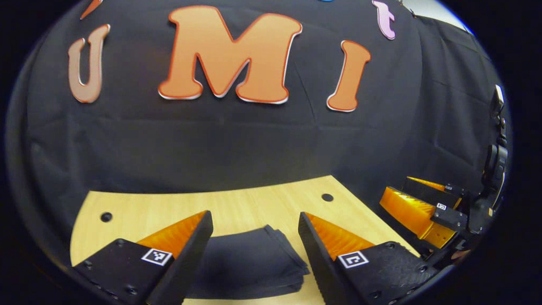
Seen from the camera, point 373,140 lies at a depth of 62.4 cm.
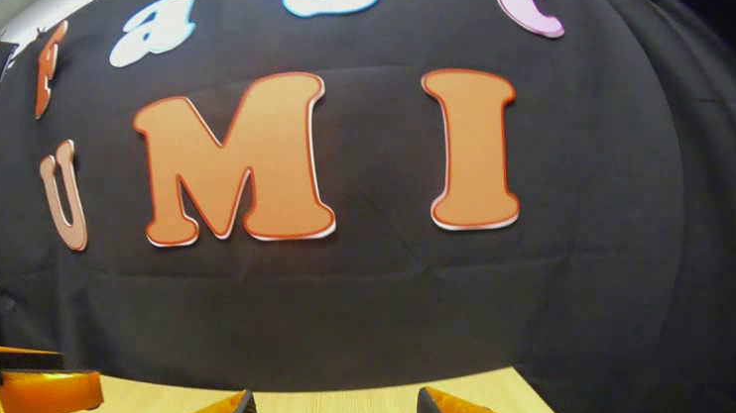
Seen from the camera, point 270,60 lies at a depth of 46.0 cm.
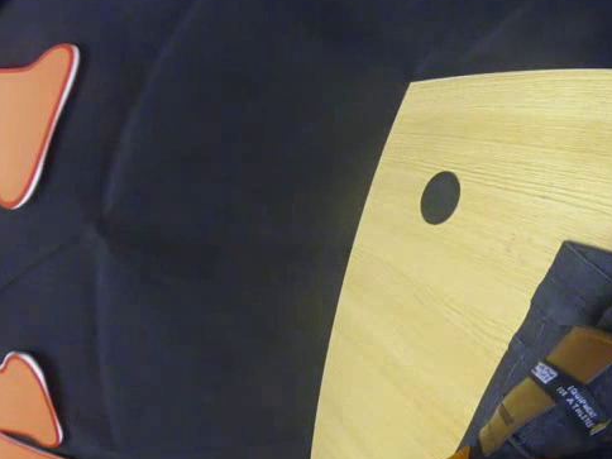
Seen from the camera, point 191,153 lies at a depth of 38.6 cm.
